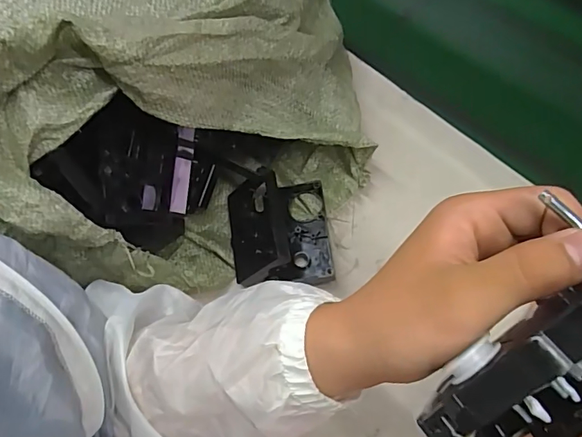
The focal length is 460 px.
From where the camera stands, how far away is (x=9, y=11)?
373 mm

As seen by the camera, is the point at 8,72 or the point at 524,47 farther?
the point at 524,47

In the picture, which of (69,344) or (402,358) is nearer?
(402,358)

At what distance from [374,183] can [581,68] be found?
296 millimetres

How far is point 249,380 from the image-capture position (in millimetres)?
257

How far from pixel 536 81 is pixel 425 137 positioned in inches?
7.17

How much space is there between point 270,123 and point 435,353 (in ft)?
0.934

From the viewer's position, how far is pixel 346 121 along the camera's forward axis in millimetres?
467

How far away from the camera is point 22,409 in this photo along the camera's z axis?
0.735 ft

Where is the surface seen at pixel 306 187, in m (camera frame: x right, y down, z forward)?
(0.016, -0.031, 0.472)

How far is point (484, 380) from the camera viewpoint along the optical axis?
18.0cm

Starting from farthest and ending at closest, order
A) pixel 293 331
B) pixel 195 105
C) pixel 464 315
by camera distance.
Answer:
pixel 195 105 > pixel 293 331 > pixel 464 315

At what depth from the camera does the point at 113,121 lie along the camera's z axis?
428mm

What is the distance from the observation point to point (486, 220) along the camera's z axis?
8.41 inches

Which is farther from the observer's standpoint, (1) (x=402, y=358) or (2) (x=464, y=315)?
(1) (x=402, y=358)

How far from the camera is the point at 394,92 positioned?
1.737 feet

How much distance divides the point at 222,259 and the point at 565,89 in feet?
1.470

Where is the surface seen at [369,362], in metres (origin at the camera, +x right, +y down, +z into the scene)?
(0.038, 0.070, 0.223)

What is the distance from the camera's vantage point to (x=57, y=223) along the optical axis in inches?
13.46

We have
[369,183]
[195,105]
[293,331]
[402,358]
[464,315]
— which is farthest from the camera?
[369,183]

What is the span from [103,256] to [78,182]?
6.7 centimetres

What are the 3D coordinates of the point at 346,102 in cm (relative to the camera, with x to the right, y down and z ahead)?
(5.7, -11.9, 48.1)

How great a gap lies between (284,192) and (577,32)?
43.5 cm
